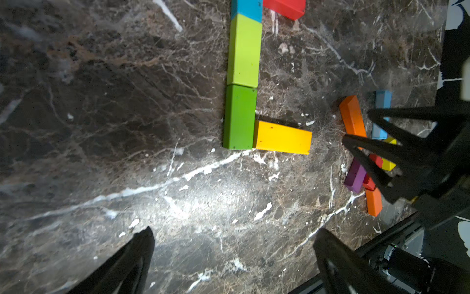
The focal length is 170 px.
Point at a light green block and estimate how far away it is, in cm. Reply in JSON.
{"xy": [245, 28], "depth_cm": 16.2}
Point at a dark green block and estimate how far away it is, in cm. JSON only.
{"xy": [240, 100], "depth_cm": 16.7}
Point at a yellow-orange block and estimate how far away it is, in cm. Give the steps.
Position in the image: (278, 138)
Edge pixels: (279, 151), (284, 126)
Size in the image = √((284 − 279)² + (151 − 126)²) = 25 px
Real size ≈ 2.9 cm
Depth = focal length × real size ÷ size in the image = 170 × 2.9 ÷ 25 = 19.7 cm
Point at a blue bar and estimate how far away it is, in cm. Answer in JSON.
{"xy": [384, 94], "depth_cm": 30.7}
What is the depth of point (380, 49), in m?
0.31
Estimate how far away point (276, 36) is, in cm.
19.7
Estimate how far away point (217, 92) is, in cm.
17.1
